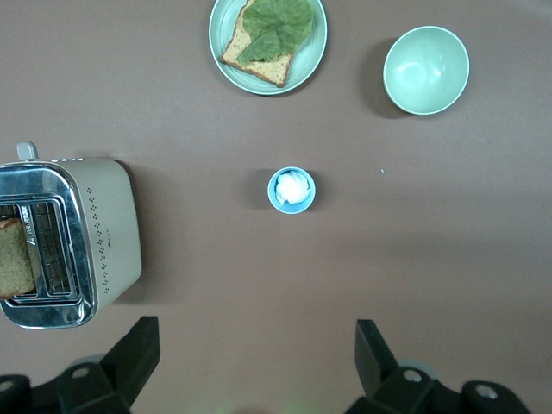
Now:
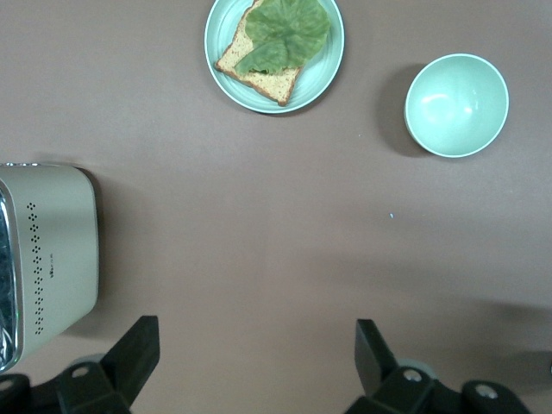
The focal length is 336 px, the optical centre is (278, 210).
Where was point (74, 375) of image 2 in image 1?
on the gripper
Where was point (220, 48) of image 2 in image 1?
[222, 44]
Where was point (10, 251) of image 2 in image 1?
[80, 226]
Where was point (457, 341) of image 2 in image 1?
[448, 271]
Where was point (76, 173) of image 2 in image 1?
[114, 164]
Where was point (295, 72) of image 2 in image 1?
[288, 57]
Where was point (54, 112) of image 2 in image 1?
[87, 114]
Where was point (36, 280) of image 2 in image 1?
[100, 250]
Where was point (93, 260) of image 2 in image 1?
[136, 236]
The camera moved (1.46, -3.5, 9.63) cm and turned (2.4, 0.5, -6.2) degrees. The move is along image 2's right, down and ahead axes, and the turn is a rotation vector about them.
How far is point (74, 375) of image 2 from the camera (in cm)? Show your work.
Same point in image 1: it moves with the camera, so can't triangulate
Estimated depth ≈ 10.2 cm
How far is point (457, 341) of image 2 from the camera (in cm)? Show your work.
Same point in image 1: (448, 271)
Lens distortion: small
With the camera's turn undone = (448, 271) rotated by (-2.4, -0.5, 6.2) degrees = (438, 303)
Disparity in y = 303 - 341 = -38 px
Pixels from centre = 303 - 210 = 93 px
Depth = (focal length · move down - pixels from centre · move ahead) / disparity = (336 · (-3.5) - 93 · 9.63) / (-38) = (-1176 - 895.59) / (-38) = -2071.59 / (-38) = 54.5 cm
